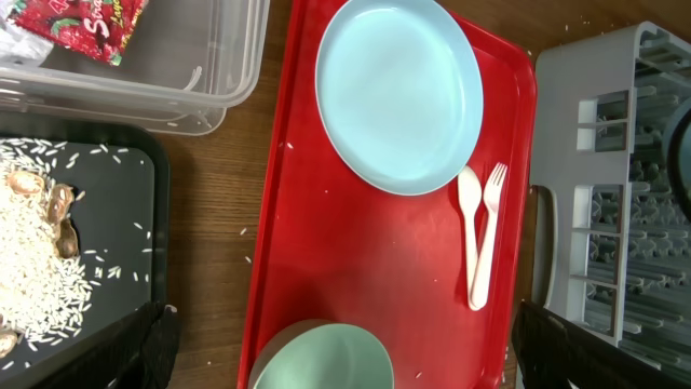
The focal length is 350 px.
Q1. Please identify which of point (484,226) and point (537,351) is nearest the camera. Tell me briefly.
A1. Looks like point (537,351).

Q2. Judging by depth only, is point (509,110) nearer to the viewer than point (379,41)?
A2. no

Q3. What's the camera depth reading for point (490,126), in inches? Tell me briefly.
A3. Roughly 15.4 inches.

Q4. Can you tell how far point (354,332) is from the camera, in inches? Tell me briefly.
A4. It's roughly 11.1 inches from the lens.

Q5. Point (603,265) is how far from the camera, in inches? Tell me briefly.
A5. The depth is 14.3 inches.

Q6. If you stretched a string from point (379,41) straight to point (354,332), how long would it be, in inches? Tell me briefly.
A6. 10.0 inches

